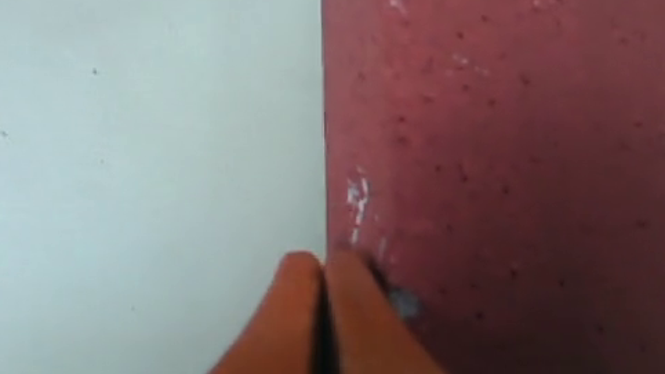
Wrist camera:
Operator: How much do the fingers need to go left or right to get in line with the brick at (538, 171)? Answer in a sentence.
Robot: Lining my fingers up with the brick at (538, 171) takes a sideways move of 3.6 centimeters right.
